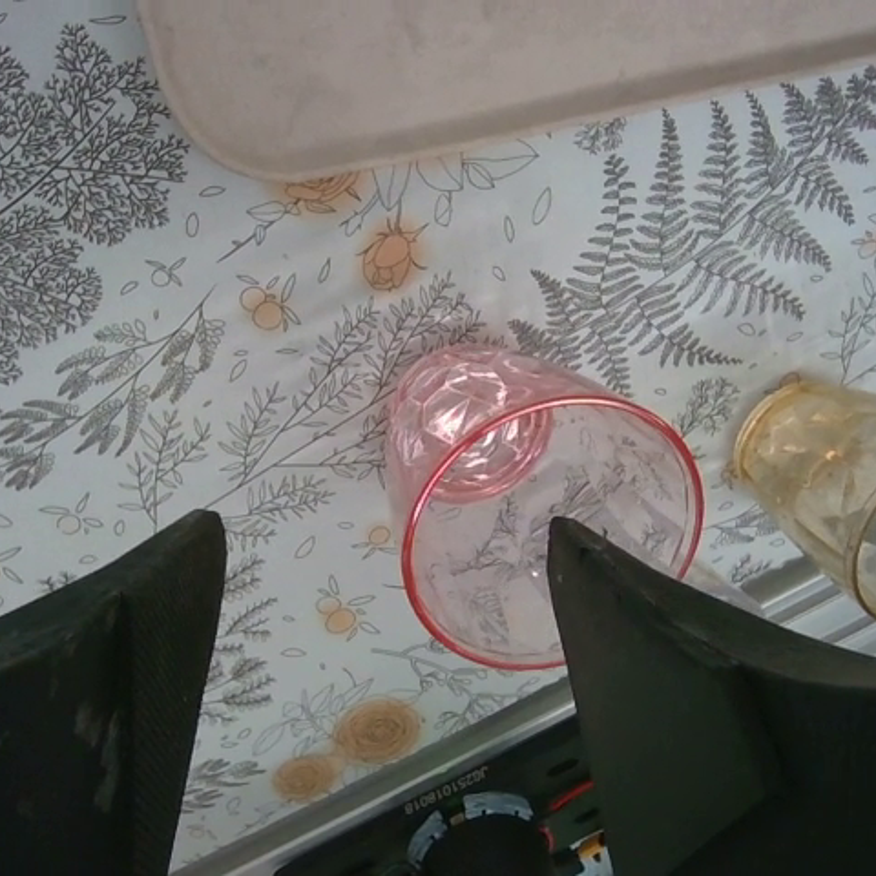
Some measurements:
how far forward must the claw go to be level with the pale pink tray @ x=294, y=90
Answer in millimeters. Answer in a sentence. Counting only the direction the gripper points, the pale pink tray @ x=294, y=90 is ahead of the jaw tips by 138mm.
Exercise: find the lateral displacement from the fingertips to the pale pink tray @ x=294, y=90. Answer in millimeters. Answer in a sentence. Taken left-right from the claw, the pale pink tray @ x=294, y=90 is located 28mm left.
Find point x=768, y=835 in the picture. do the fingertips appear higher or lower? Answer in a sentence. In the picture, the fingertips appear higher than point x=768, y=835.
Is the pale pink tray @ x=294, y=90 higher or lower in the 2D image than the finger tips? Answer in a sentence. The pale pink tray @ x=294, y=90 is higher in the 2D image.
